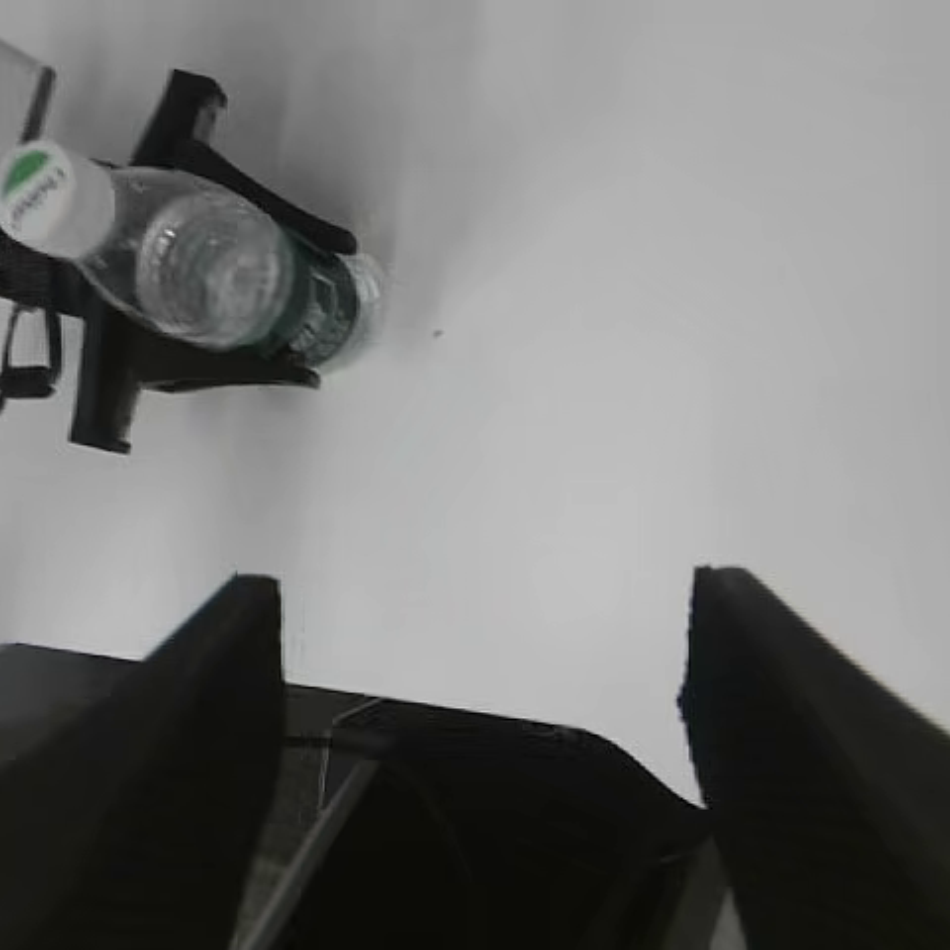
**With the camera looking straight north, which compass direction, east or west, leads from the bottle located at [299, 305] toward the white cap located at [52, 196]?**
west

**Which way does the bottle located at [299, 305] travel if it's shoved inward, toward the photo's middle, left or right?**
right

